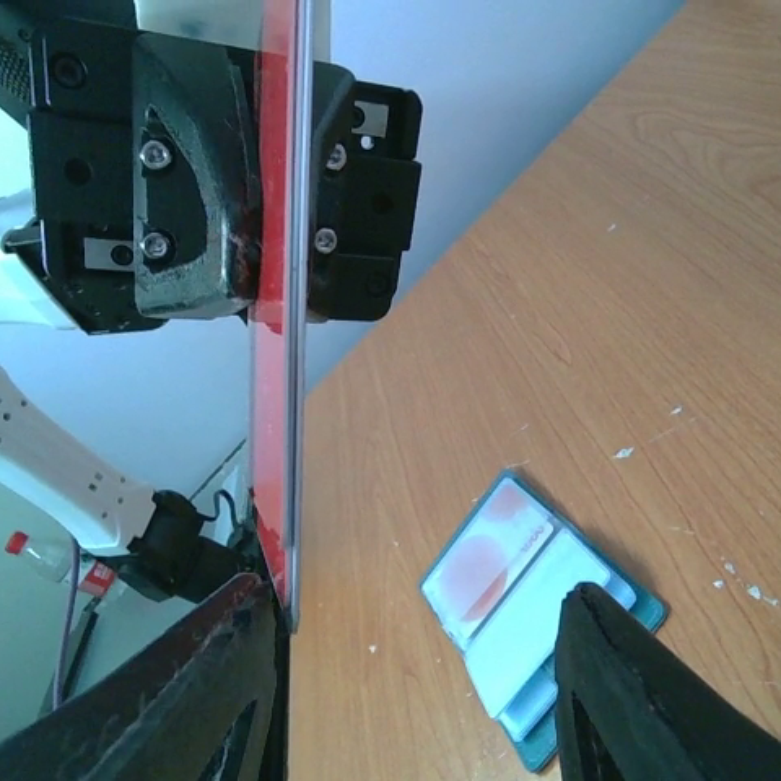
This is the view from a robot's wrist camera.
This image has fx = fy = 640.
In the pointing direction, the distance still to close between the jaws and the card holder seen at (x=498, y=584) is 0.21 m.
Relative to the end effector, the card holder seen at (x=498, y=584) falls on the right.
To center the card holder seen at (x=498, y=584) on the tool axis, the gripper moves 0.05 m to the right and 0.20 m down.
